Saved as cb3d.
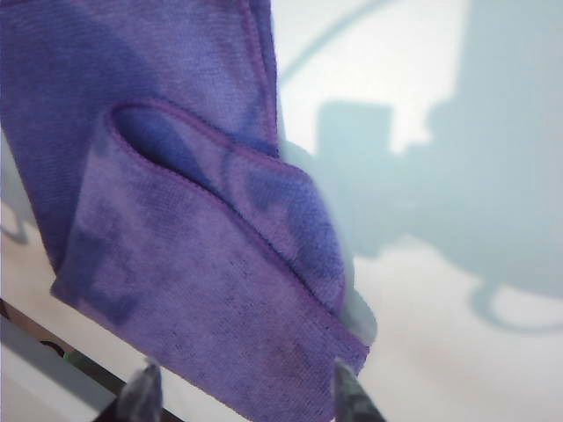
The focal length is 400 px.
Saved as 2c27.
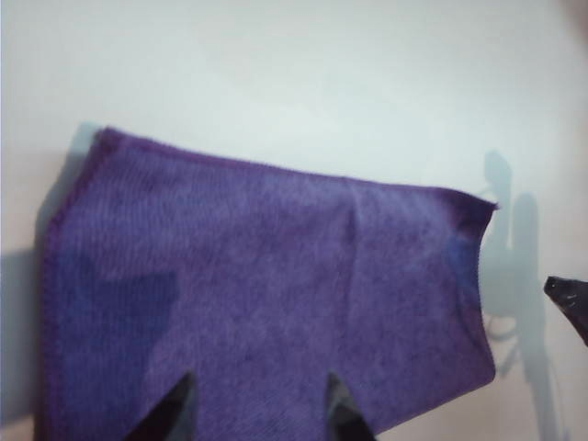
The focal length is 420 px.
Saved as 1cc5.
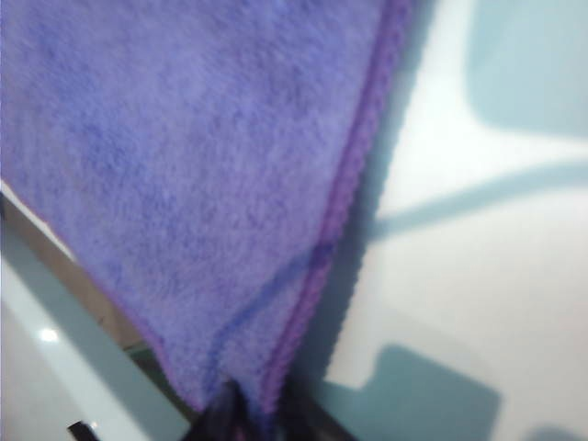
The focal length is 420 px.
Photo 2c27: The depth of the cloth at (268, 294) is 8 in.
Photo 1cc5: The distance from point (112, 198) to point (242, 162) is 2 in.
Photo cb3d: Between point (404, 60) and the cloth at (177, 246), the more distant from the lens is the cloth at (177, 246).
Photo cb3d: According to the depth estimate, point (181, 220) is 7 in from the camera.
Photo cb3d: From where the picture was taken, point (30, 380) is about 13 in away.
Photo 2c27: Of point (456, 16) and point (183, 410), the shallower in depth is point (183, 410).
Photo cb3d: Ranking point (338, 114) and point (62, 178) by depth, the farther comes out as point (62, 178).
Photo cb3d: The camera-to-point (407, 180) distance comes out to 6 in.
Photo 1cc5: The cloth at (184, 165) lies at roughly 4 in from the camera.
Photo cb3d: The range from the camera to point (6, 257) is 11 in.
